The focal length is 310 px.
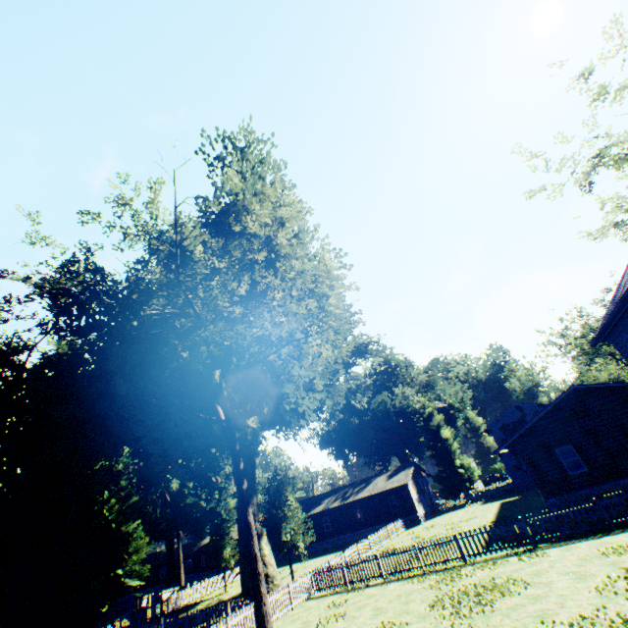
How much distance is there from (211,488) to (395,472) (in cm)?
2423

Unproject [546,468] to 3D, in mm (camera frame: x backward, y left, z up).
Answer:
(-20578, -15209, -10128)

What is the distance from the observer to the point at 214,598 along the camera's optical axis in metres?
31.7

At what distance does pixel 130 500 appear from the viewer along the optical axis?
45.8 m

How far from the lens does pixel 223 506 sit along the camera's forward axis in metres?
56.7

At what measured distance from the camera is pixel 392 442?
183ft

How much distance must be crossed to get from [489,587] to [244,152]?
31765 mm

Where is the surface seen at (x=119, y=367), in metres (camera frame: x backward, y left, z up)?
(-15.88, 9.85, -2.70)

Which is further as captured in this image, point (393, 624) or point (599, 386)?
point (599, 386)

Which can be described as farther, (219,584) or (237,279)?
(219,584)

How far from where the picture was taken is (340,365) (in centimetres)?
2794

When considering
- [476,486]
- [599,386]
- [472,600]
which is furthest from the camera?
[476,486]

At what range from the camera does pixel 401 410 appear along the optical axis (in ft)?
180

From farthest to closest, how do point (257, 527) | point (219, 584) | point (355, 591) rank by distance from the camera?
point (219, 584) → point (257, 527) → point (355, 591)

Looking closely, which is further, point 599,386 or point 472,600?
point 599,386

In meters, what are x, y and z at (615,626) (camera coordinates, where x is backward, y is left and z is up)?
(-7.73, -7.43, -7.69)

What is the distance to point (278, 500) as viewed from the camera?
80.5 ft

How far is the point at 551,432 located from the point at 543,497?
13.5 feet

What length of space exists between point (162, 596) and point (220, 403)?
133 ft

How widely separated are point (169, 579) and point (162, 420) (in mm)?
43701

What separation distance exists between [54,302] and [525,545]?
2845cm

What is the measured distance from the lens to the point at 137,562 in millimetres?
41094

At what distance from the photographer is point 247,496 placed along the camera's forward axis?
14.2 m
